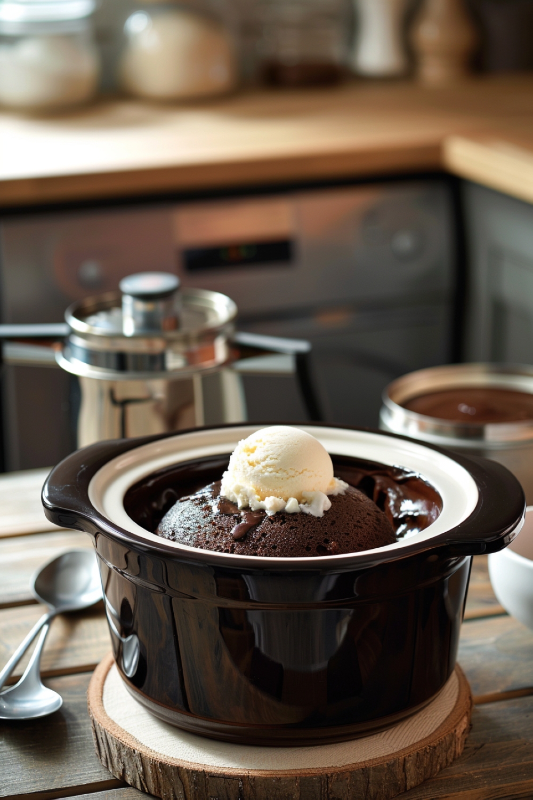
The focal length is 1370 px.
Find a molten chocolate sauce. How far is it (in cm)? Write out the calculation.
Position in the image: (356, 472)
Edges: (129, 491), (438, 494)
Span in the image = √((438 − 129)² + (494 − 491)²) = 309 px
Physical span ≈ 17.6 cm
Distance from the camera = focal length × physical span ÷ span in the image = 1370 × 17.6 ÷ 309 = 78.0 cm
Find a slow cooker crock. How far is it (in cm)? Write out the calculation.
Position in the image: (282, 605)
Edges: (102, 585), (462, 601)
Span in the image = √((462 − 102)² + (601 − 585)²) = 360 px
Physical span ≈ 18.5 cm
Distance from the camera = focal length × physical span ÷ span in the image = 1370 × 18.5 ÷ 360 = 70.4 cm
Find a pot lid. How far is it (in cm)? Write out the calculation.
Position in the image: (148, 331)
Edges: (66, 341), (234, 318)
Span in the image = √((234 − 66)² + (341 − 318)²) = 170 px
Physical span ≈ 12.6 cm
Distance from the camera = focal length × physical span ÷ span in the image = 1370 × 12.6 ÷ 170 = 101.5 cm
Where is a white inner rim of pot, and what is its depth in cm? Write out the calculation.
Position in the image: (331, 441)
Edges: (95, 476), (472, 479)
Span in the image = √((472 − 95)² + (479 − 476)²) = 377 px
Physical span ≈ 21.6 cm
Distance from the camera = focal length × physical span ÷ span in the image = 1370 × 21.6 ÷ 377 = 78.5 cm
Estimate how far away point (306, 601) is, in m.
0.672
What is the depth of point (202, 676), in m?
0.705
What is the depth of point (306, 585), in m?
0.666
